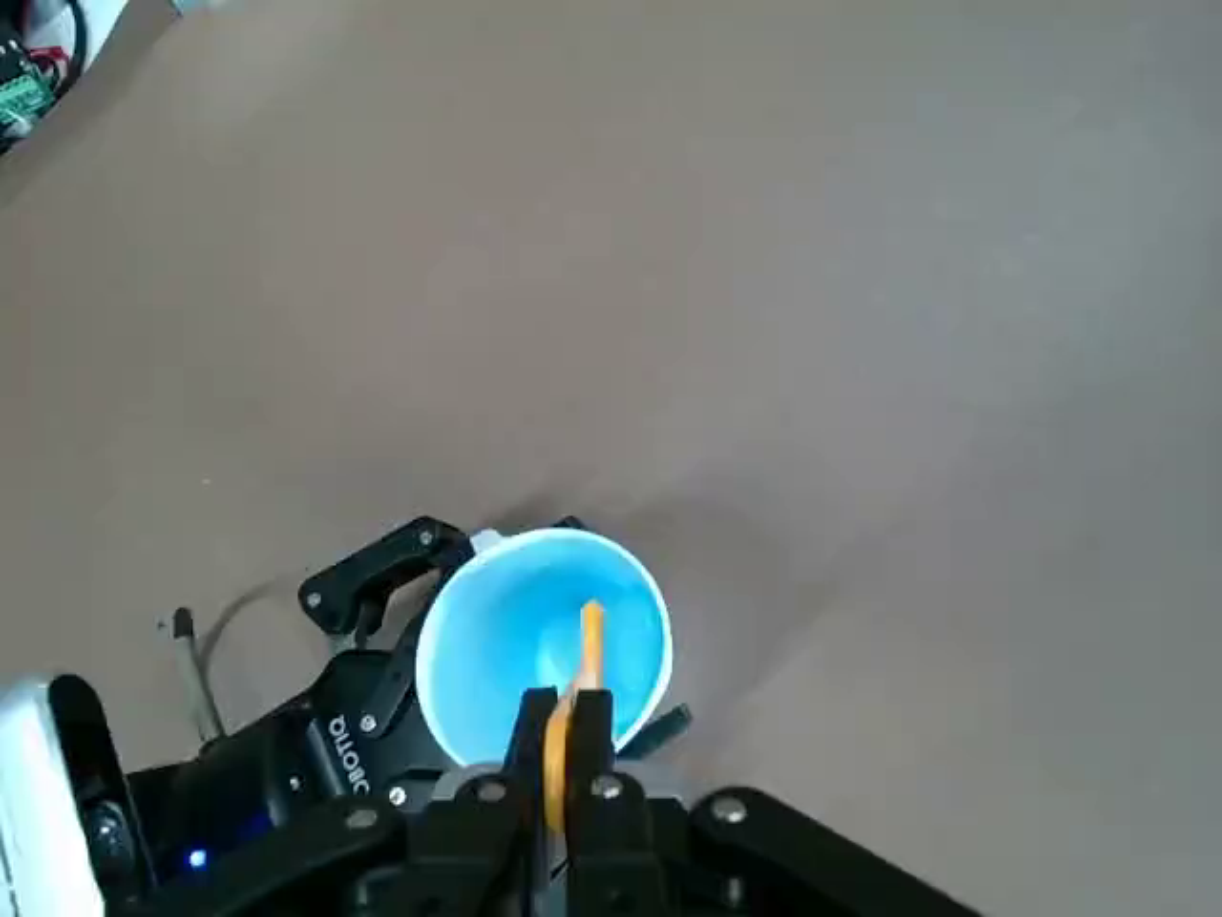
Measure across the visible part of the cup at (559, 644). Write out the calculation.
Physical size ≈ 7.7 cm
Edge pixels: (417, 650), (671, 641)
Size in pixels = √((671 − 417)² + (650 − 641)²) = 254 px
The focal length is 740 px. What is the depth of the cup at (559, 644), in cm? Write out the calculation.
Depth = focal length × physical size / size in pixels = 740 × 7.7 / 254 = 22.4 cm
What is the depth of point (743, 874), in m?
0.094
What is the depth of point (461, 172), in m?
0.357
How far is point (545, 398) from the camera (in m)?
0.328
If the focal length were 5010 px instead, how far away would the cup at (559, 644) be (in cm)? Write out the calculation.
Depth = focal length × physical size / size in pixels = 5010 × 7.7 / 254 = 151.9 cm
